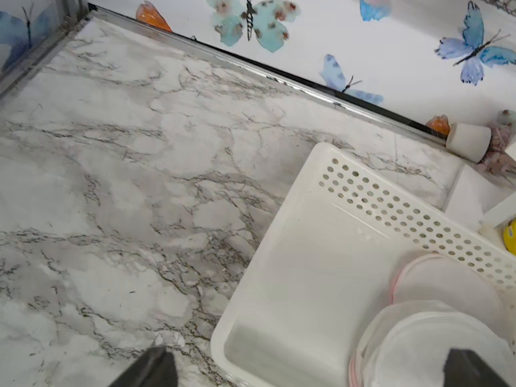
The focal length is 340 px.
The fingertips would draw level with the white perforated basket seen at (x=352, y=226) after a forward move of 30.8cm.
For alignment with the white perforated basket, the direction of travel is right.
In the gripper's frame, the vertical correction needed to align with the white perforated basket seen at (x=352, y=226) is 17.4cm down.
